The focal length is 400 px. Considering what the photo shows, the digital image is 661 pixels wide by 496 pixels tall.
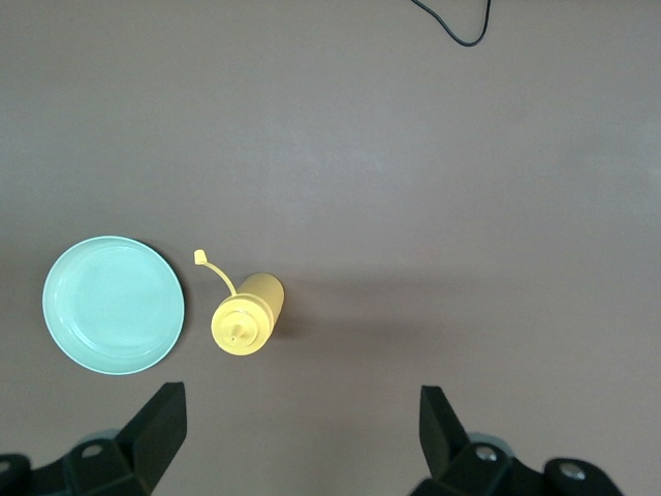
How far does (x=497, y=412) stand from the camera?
596 mm

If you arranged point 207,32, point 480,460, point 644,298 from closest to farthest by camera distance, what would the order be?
1. point 480,460
2. point 207,32
3. point 644,298

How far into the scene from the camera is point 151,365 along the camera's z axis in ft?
1.84

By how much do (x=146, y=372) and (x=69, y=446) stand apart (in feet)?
0.56

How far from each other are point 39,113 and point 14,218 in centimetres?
15.4

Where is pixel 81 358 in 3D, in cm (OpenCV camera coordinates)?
(-36.1, 15.5, 56.7)

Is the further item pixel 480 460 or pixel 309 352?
pixel 309 352

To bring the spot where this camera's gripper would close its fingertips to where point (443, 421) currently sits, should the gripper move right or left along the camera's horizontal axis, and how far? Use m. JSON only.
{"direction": "right", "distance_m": 0.044}

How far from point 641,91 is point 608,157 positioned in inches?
3.88

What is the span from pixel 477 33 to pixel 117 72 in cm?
50.0

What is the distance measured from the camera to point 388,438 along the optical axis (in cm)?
60.0

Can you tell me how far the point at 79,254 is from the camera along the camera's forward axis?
55.7 centimetres

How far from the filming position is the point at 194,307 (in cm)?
58.0

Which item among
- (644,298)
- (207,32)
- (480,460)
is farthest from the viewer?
(644,298)

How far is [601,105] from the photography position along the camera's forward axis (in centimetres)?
55.3

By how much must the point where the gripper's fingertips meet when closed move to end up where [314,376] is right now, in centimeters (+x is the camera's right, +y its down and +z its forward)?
(-1.7, 12.8, 42.6)

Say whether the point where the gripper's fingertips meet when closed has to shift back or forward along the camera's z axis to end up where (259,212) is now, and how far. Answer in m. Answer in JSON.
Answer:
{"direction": "forward", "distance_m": 0.403}

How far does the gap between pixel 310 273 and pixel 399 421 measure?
0.26 m

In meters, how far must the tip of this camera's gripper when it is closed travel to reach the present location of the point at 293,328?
0.42

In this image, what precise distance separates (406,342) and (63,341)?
0.49 meters

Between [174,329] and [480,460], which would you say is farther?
[174,329]

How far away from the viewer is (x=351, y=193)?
22.20 inches

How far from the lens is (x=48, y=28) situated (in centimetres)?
54.2

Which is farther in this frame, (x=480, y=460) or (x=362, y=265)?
(x=362, y=265)

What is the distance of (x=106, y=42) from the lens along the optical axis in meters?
0.54

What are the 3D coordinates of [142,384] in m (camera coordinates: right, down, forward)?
(-0.285, 0.201, 0.592)

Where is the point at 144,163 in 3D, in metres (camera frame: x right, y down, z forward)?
(-0.267, -0.121, 0.560)
